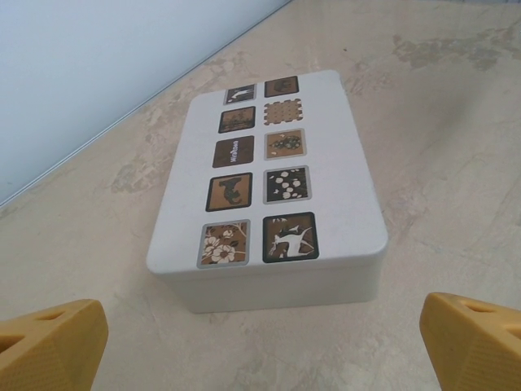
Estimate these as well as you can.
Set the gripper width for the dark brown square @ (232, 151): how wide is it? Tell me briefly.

Just about 1.5 inches.

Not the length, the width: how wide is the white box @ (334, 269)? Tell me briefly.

Probably around 7.0 inches.

